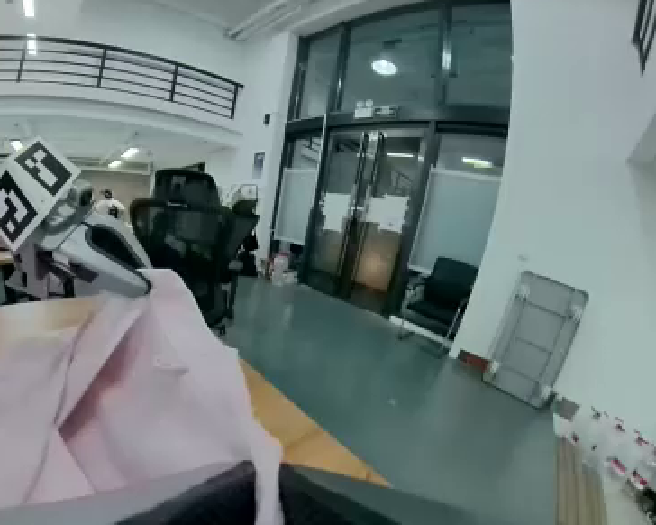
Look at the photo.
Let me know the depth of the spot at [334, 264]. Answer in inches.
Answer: 167.0 inches
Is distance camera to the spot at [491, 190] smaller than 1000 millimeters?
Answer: No
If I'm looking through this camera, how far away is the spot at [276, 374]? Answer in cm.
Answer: 178.1 centimeters
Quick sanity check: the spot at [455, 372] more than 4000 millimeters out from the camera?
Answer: No
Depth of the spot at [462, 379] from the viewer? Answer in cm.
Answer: 237.0 centimeters
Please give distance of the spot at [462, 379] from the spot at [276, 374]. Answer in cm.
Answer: 178.0 centimeters
